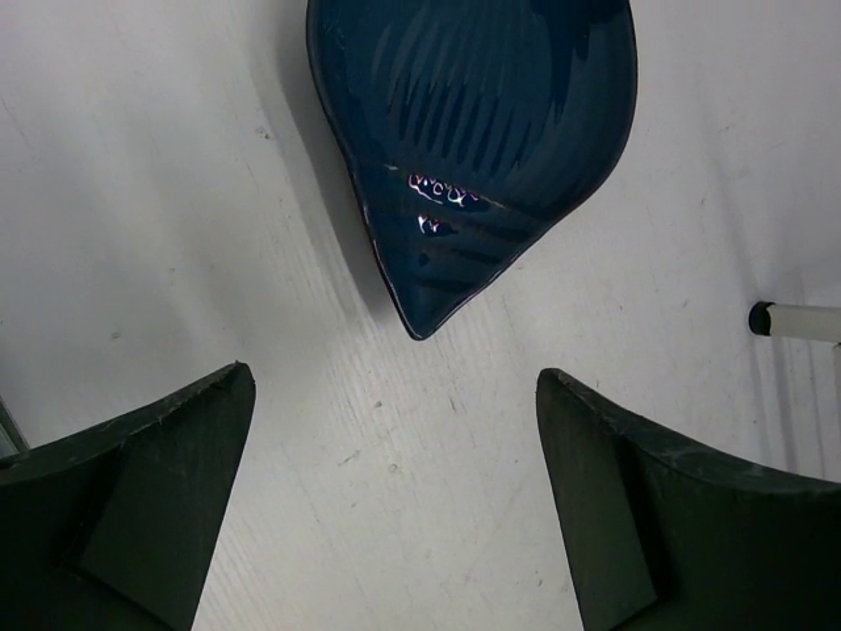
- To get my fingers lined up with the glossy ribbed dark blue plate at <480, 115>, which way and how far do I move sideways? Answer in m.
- For the glossy ribbed dark blue plate at <480, 115>: 0.04 m right.
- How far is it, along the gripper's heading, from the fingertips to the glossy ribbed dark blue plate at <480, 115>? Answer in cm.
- The glossy ribbed dark blue plate at <480, 115>: 15 cm.
